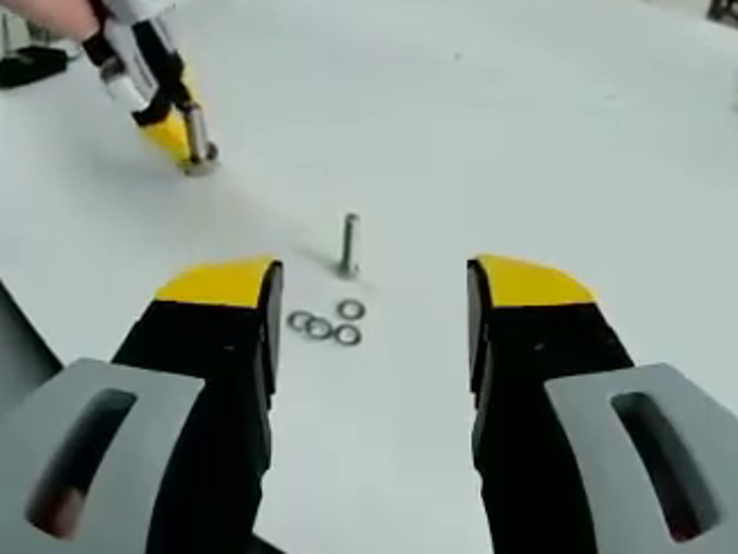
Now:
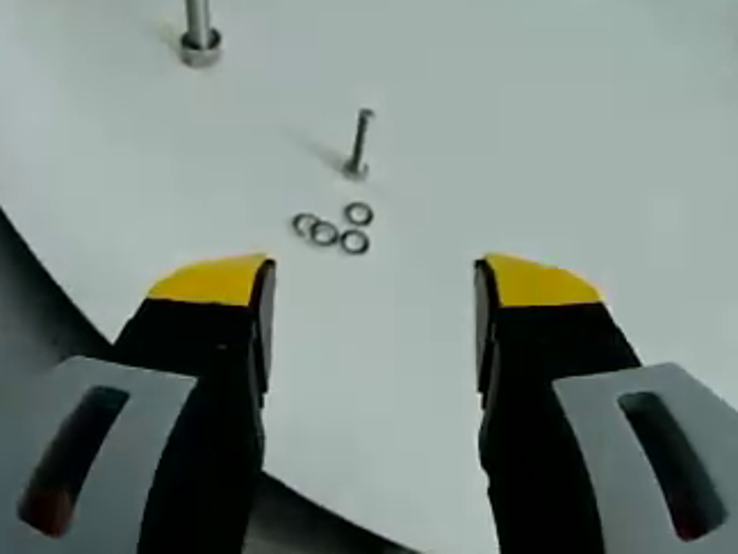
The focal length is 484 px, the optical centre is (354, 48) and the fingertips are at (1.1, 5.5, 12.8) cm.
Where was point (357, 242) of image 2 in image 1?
[350, 335]
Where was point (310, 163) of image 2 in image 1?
[304, 264]
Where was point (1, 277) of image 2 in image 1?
[17, 366]
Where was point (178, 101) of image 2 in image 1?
[178, 210]
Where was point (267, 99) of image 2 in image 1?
[263, 206]
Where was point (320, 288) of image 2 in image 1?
[315, 377]
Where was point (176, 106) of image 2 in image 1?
[176, 214]
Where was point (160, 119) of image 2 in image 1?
[162, 226]
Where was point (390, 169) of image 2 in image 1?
[381, 264]
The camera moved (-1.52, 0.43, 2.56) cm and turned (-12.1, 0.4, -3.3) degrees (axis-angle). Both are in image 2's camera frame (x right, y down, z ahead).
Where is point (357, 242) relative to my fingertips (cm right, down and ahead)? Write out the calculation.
Same point in image 1: (350, 335)
Lens distortion: too large to triangulate
Estimated depth ≈ 27.8 cm
Right of the camera ≈ 0.2 cm
Down from the camera ≈ 11.8 cm
Offset = (right, down, depth) − fingertips = (0.2, 11.8, 27.8) − (1.1, 5.5, 12.8) = (-0.9, 6.3, 15.0) cm
Would closing now pinch that exact spot? no
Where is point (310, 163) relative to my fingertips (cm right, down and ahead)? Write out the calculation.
Same point in image 1: (304, 264)
Lens distortion: too large to triangulate
Estimated depth ≈ 32.4 cm
Right of the camera = (x − centre x) × depth ÷ focal length = (310 − 354) × 32.4 ÷ 484 = -2.9 cm
Down from the camera = (y − centre y) × depth ÷ focal length = (163 − 48) × 32.4 ÷ 484 = 7.7 cm
Offset = (right, down, depth) − fingertips = (-2.9, 7.7, 32.4) − (1.1, 5.5, 12.8) = (-4.0, 2.2, 19.6) cm
Would closing now pinch that exact spot? no
